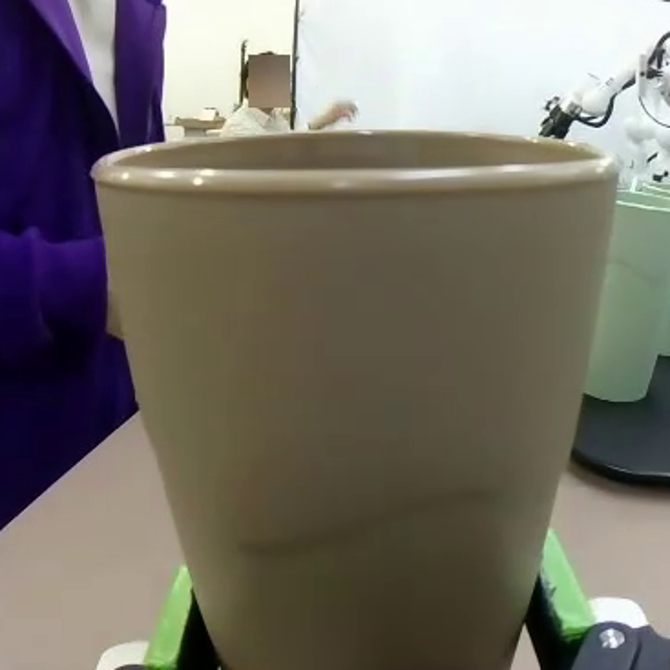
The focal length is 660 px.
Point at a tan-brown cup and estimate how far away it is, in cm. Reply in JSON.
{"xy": [356, 311], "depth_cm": 6.3}
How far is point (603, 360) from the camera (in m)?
0.484
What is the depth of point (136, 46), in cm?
58.7
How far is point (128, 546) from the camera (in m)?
0.302
